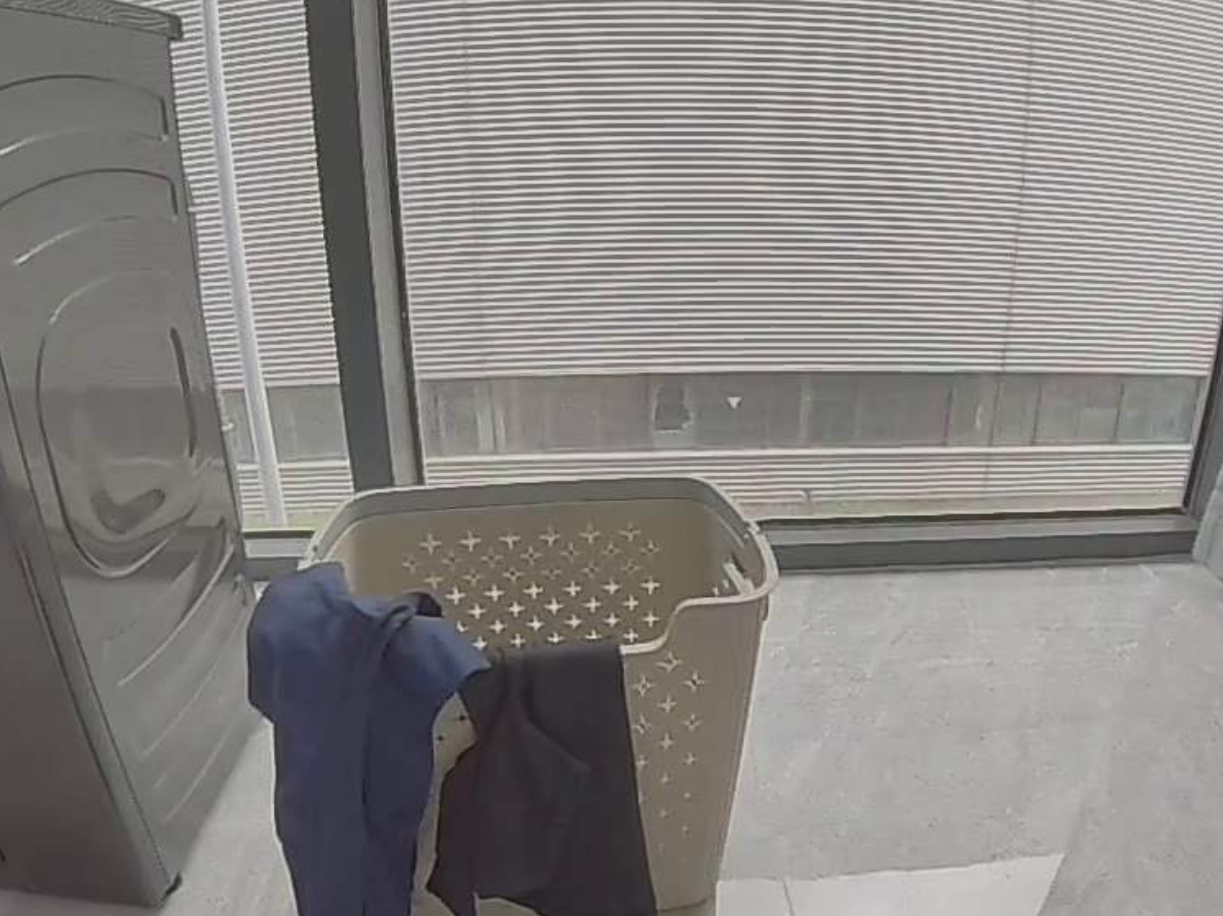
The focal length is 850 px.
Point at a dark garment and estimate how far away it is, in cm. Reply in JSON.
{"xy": [544, 826], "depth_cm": 62.6}
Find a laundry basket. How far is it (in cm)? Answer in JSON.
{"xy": [652, 563], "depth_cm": 86.0}
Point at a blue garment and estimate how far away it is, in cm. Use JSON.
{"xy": [347, 668], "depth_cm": 56.8}
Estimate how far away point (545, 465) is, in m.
1.401
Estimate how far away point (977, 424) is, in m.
1.359
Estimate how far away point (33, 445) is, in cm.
58.7
